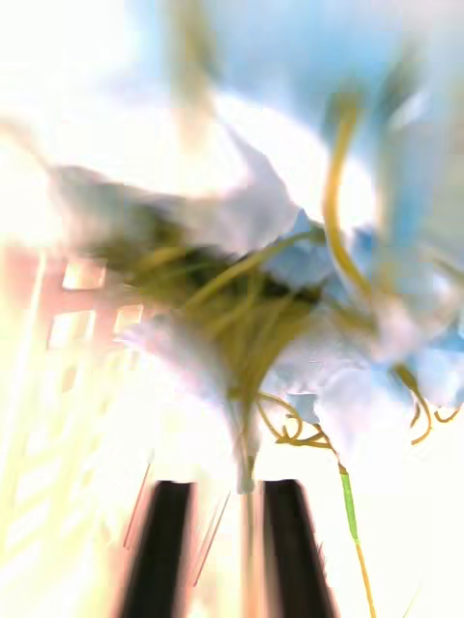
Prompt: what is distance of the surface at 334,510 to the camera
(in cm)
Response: 20.9 centimeters.

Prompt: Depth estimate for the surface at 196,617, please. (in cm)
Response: 24.0 centimeters.

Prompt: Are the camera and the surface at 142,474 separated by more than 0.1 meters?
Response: Yep.

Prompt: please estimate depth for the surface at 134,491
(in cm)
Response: 24.6 centimeters.

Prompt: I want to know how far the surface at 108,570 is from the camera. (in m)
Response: 0.242 meters.

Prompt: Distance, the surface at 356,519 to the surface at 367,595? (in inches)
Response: 1.8 inches.

